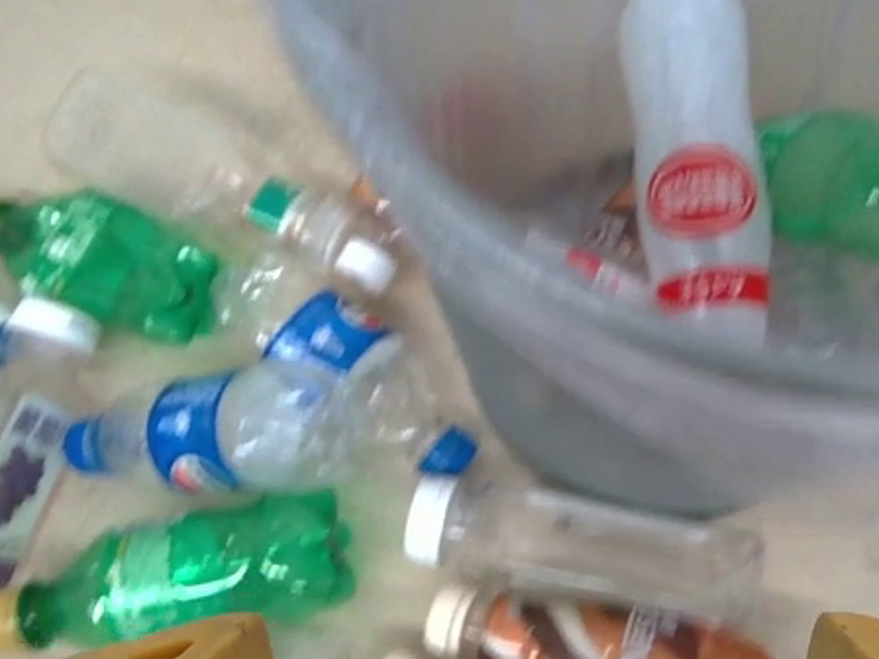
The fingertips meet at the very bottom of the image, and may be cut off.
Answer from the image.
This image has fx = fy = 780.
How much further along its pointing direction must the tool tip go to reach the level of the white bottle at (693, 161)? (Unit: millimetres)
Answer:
248
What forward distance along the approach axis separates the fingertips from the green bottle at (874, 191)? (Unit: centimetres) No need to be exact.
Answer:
23
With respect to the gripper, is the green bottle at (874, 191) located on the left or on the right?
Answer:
right
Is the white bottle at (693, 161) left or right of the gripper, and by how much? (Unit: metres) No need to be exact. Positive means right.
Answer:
+0.06
